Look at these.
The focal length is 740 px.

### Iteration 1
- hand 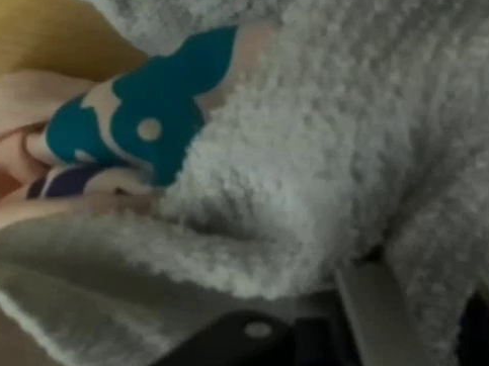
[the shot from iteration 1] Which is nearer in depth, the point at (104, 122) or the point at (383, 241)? The point at (383, 241)

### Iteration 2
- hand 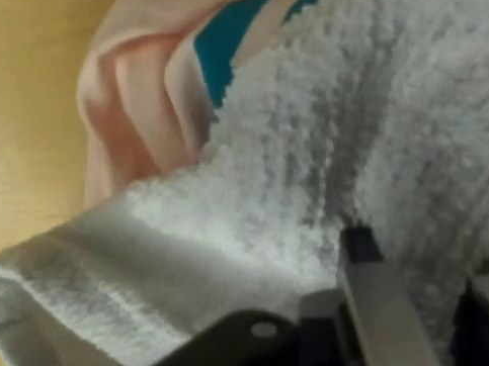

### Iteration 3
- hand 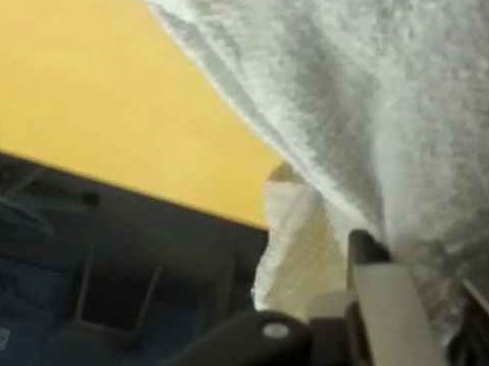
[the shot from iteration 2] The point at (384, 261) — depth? About 0.134 m

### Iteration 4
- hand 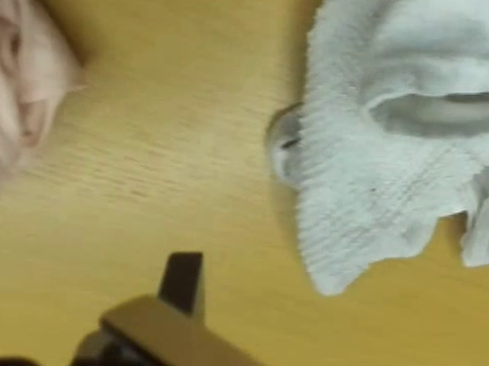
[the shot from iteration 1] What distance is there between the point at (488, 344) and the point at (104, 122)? About 0.109 m
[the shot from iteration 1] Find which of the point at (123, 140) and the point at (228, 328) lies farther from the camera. The point at (123, 140)
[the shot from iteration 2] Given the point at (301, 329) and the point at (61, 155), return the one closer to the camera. The point at (301, 329)
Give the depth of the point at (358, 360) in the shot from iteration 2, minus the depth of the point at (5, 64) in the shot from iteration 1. -0.123 m
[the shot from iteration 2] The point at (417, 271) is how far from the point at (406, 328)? About 0.031 m
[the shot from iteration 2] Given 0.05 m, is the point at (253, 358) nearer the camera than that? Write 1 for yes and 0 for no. 0
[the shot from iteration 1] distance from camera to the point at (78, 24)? About 0.217 m
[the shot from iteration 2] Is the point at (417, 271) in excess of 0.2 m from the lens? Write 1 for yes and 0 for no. 0
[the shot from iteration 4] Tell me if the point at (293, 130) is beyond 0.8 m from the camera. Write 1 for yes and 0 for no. 0
